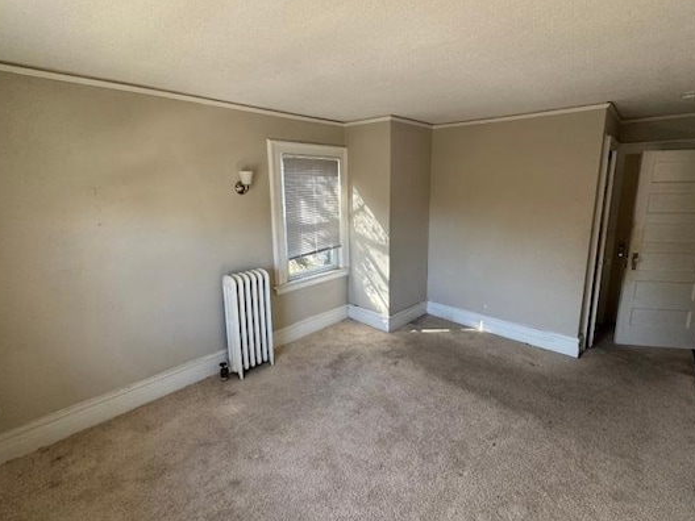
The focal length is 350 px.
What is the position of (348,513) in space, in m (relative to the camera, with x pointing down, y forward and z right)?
(1.29, 1.85, 0.01)

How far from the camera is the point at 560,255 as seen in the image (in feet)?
10.8

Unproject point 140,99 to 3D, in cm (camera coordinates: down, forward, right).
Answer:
(-112, 250, -143)

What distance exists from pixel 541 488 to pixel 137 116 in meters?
3.43

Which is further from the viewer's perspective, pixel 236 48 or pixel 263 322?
pixel 263 322

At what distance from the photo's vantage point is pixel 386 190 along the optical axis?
3674mm

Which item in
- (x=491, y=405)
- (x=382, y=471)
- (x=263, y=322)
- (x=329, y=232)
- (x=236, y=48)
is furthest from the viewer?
(x=329, y=232)

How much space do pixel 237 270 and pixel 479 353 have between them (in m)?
2.44

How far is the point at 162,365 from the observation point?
2.89 m

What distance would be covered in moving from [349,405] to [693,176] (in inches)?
146

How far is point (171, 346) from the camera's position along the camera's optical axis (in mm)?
2925

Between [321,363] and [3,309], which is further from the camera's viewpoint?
[321,363]

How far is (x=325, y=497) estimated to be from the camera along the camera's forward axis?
1.95 meters

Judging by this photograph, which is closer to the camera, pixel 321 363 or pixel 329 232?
pixel 321 363

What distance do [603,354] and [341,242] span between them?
288 centimetres

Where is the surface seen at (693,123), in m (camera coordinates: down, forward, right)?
(-1.32, 3.18, 3.31)

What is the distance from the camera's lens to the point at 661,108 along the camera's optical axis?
2.98 meters

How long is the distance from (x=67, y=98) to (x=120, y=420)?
2165mm

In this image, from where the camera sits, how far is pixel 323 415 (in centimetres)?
262

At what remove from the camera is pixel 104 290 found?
8.31 feet

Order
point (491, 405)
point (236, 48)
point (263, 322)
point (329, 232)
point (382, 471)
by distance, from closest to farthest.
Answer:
point (236, 48) → point (382, 471) → point (491, 405) → point (263, 322) → point (329, 232)

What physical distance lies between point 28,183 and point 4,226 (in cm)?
28

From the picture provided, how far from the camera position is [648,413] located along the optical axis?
2485 mm
